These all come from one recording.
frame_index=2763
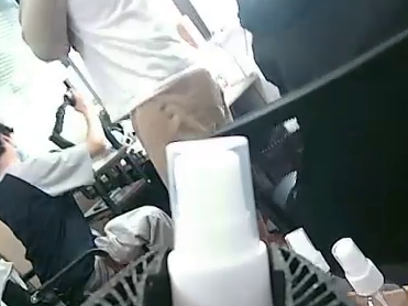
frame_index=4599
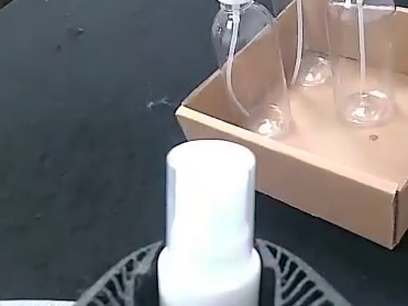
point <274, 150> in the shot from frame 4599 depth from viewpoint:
26.6 centimeters
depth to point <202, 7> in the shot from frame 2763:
264.5 centimeters
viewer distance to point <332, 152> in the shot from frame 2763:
63.8 centimeters
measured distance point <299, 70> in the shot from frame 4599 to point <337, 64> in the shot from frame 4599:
5.3 centimeters
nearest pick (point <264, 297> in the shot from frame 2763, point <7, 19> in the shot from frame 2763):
point <264, 297> in the shot from frame 2763
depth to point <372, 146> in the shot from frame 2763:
61.3 centimeters
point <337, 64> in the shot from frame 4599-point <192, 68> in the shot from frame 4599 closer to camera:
point <337, 64> in the shot from frame 4599
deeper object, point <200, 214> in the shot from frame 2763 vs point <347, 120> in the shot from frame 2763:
point <347, 120> in the shot from frame 2763
